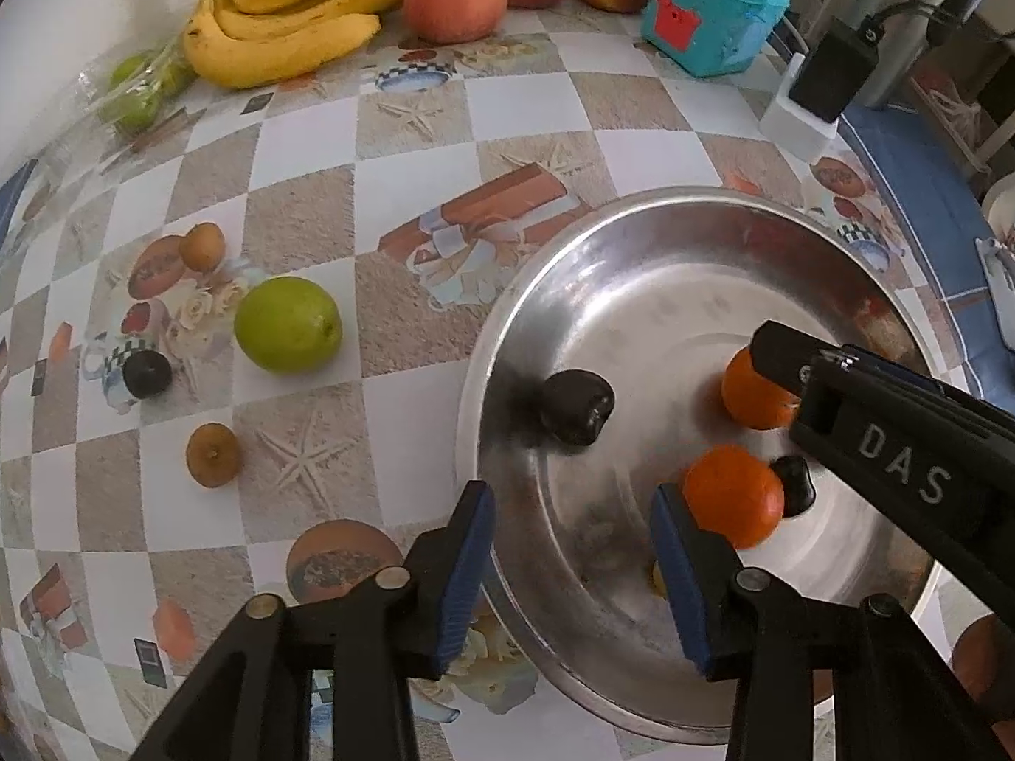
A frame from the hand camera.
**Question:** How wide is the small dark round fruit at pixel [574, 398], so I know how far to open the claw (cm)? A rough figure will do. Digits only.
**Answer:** 3

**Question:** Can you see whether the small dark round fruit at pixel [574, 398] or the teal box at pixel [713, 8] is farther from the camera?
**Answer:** teal box

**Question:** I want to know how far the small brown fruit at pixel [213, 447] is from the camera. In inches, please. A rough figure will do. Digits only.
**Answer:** 5

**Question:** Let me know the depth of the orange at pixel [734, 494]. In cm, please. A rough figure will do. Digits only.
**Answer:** 14

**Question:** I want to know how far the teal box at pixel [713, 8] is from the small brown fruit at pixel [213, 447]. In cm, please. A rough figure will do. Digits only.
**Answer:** 36

